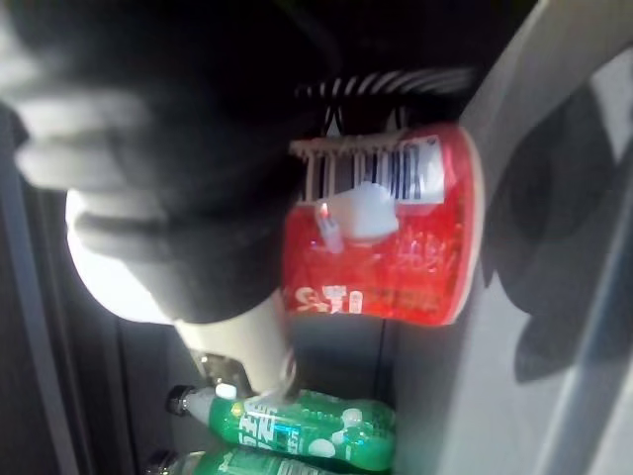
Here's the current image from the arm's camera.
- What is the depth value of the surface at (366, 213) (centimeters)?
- The depth is 9 cm.
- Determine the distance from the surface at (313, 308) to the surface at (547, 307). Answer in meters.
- About 0.07 m, straight-line.
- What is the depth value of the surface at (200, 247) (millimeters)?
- It's 60 mm away.
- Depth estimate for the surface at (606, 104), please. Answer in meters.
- Around 0.07 m.
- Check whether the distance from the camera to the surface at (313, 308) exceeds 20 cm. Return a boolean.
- False
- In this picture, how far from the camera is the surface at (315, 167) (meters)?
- Looks like 0.09 m.
